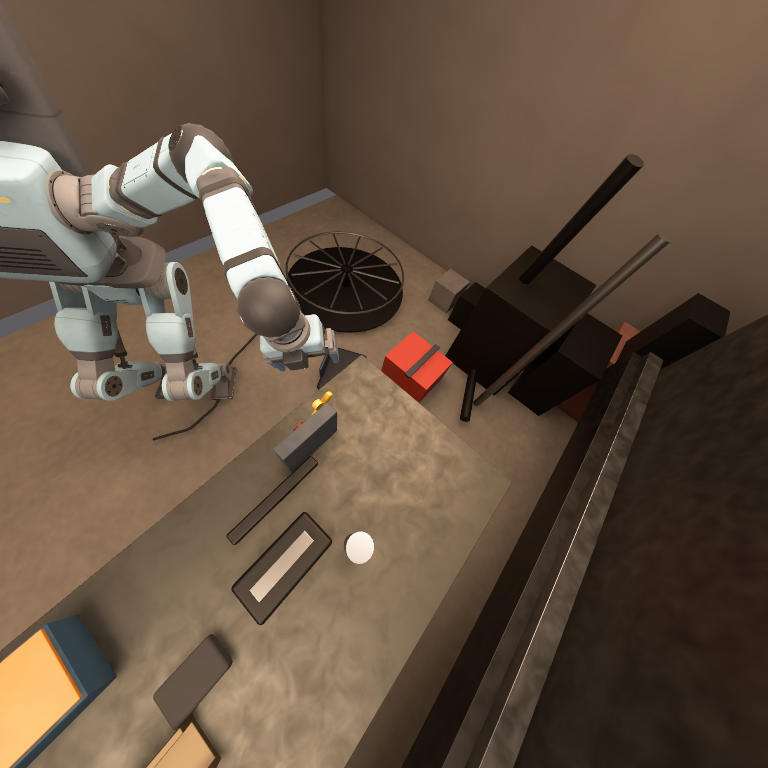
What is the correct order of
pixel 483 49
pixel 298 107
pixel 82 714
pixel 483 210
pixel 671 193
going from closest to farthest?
pixel 82 714
pixel 671 193
pixel 483 49
pixel 483 210
pixel 298 107

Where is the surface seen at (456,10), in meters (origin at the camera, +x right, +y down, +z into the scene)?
(0.403, -2.078, 1.557)

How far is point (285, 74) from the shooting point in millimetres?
2083

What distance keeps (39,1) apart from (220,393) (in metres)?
1.882

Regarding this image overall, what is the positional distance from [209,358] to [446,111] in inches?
90.33

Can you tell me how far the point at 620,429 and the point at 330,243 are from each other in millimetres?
2552

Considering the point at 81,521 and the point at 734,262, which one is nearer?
the point at 81,521

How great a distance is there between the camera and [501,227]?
2.100 metres

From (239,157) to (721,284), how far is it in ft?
10.849

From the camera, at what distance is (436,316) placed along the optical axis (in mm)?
2361

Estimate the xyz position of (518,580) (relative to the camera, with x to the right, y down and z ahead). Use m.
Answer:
(0.387, 0.565, 0.805)

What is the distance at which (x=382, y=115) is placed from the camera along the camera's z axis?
2168 mm

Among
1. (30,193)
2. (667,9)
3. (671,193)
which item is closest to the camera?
(30,193)

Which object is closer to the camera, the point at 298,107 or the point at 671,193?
the point at 671,193

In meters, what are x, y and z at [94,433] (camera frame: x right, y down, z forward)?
(-1.607, 0.275, 1.554)

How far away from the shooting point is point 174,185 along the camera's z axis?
559mm

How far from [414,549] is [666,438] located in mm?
883

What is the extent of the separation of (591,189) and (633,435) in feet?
4.951

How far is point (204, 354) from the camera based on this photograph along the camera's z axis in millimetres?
1879

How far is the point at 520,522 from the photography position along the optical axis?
166.7 centimetres

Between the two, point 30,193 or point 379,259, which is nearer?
point 30,193

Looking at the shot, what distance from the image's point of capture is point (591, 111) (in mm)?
1460

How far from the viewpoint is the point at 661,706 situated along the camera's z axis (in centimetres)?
47.3
